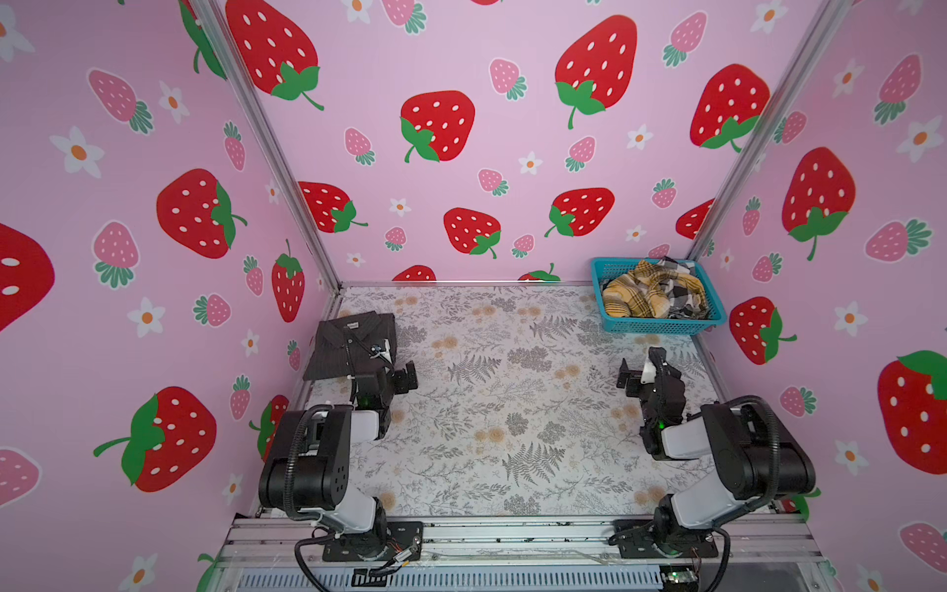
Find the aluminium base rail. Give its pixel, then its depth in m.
(769, 552), 0.738 m
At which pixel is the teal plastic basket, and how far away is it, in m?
(616, 325), 1.055 m
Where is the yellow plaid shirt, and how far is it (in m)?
(637, 293), 1.056 m
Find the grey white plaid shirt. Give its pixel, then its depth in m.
(683, 303), 1.015 m
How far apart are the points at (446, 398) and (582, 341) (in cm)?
43.9
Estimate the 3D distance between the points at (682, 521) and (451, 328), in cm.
74.0
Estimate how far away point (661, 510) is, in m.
0.68
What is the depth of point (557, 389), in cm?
98.6
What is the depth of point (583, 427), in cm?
91.3
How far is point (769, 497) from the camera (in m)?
0.50
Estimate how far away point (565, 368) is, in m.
1.03
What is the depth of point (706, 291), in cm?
108.1
